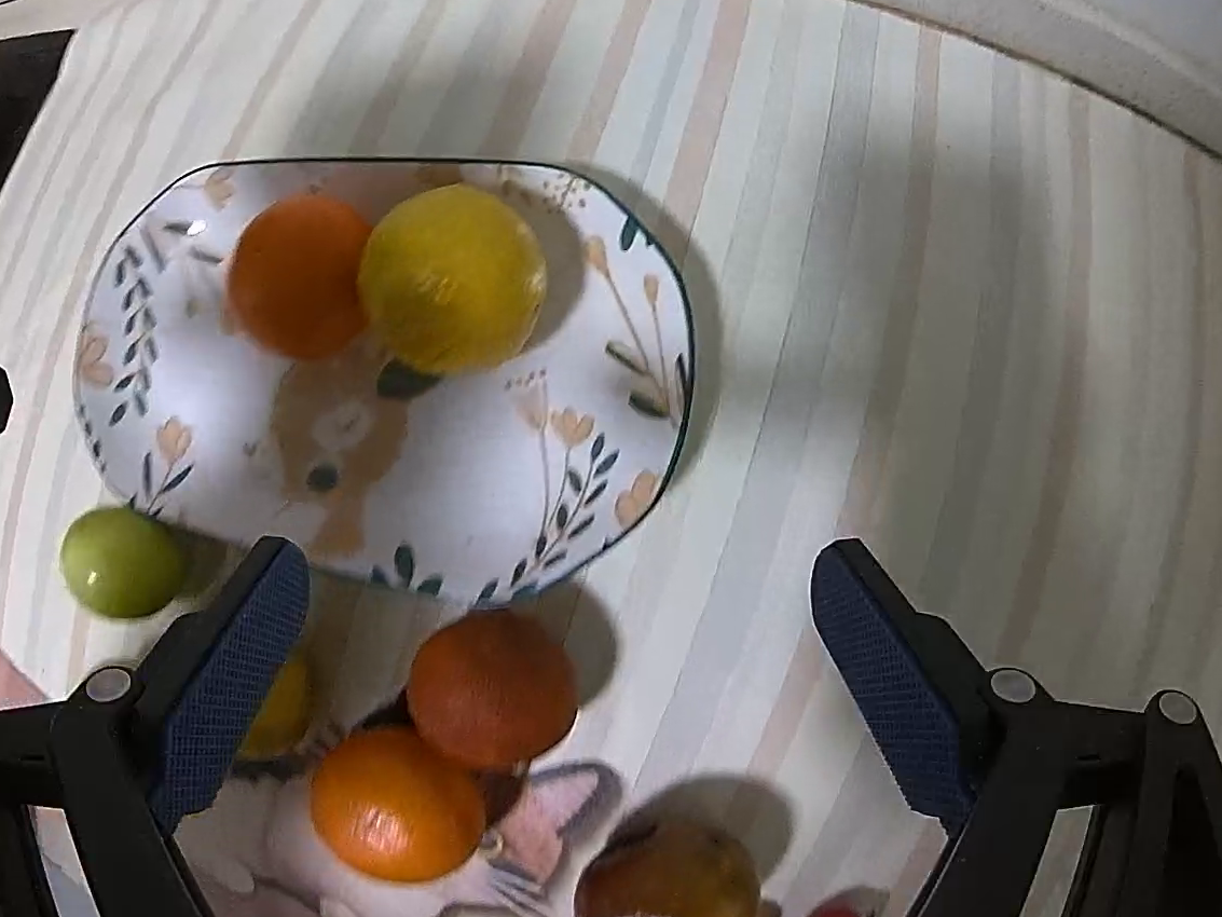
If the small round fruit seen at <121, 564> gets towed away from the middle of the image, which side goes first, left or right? left
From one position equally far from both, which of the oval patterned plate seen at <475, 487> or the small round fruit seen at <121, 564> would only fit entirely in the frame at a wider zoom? the oval patterned plate
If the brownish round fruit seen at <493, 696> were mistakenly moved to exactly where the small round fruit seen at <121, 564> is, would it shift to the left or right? left
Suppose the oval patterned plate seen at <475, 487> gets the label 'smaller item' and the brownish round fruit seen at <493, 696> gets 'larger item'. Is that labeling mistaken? yes
